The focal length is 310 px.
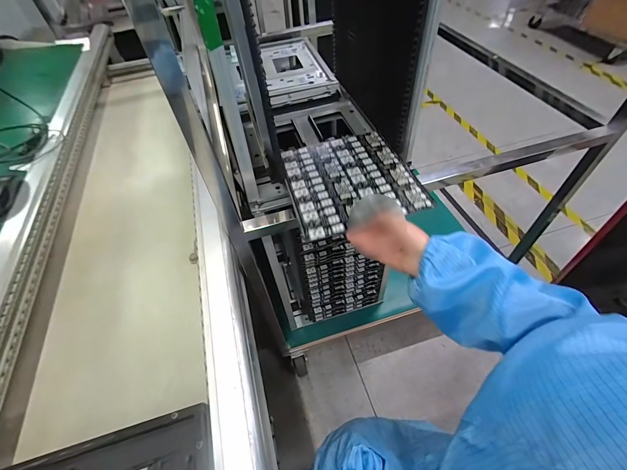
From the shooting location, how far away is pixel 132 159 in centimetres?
86.1

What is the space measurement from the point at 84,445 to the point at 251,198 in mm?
395

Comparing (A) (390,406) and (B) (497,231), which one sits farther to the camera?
(B) (497,231)

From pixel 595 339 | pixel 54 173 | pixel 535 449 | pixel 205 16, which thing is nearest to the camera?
pixel 535 449

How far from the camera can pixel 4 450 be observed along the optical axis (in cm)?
43.9

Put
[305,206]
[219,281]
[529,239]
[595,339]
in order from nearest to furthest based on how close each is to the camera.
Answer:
[595,339] → [219,281] → [305,206] → [529,239]

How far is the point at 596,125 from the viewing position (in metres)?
0.673

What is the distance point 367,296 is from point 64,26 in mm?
1812

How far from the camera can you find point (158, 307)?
561mm

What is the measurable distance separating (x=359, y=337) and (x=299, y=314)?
0.303 meters

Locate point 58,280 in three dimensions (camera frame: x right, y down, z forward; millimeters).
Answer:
(-526, 94, 633)

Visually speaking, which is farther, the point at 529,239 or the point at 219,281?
the point at 529,239

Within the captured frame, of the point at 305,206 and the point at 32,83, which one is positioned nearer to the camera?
the point at 305,206

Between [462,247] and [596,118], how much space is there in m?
0.606

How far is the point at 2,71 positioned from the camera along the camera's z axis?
1.011 m

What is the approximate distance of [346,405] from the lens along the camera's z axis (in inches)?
41.96

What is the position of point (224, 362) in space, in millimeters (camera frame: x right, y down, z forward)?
(-107, 153, 369)

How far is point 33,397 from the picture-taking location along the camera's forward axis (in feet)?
1.554

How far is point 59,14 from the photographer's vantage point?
1.395 metres

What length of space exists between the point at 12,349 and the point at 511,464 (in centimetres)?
63.1

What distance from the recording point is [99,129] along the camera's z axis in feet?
3.285

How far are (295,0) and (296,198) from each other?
1.897 m

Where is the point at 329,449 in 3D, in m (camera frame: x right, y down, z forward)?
(0.026, 0.337, 0.481)
